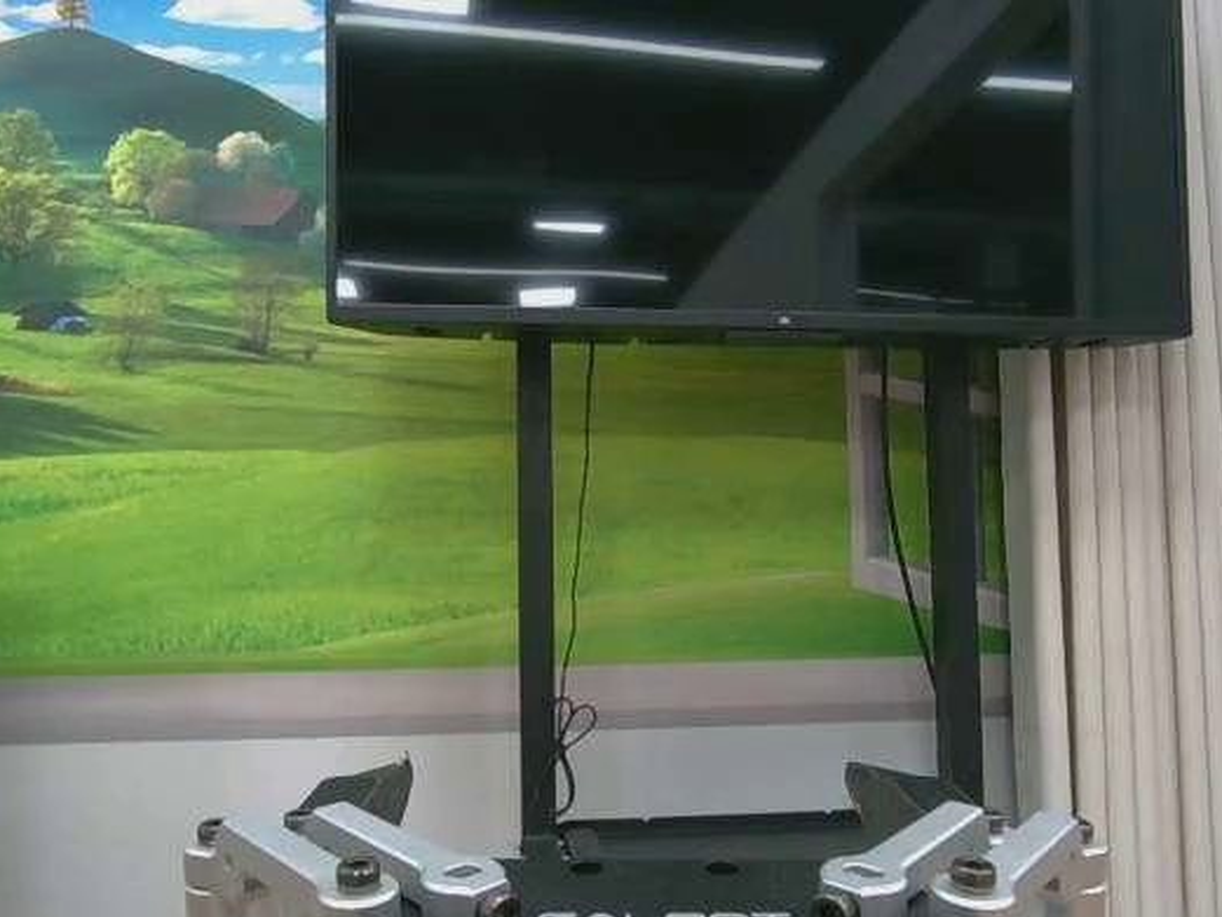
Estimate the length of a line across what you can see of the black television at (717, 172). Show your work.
Physical size: about 94.8 cm
Edges: (329, 172), (1183, 172)
Apparent size = 1183 - 329 = 854 px
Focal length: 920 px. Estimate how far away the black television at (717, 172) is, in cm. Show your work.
Depth = focal length * physical size / apparent size = 920 * 94.8 / 854 = 102.1 cm
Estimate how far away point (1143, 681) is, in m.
1.100
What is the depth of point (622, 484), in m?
1.212
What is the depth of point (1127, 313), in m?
1.031
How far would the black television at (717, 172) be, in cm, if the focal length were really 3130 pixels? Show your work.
Depth = focal length * physical size / apparent size = 3130 * 94.8 / 854 = 347.5 cm
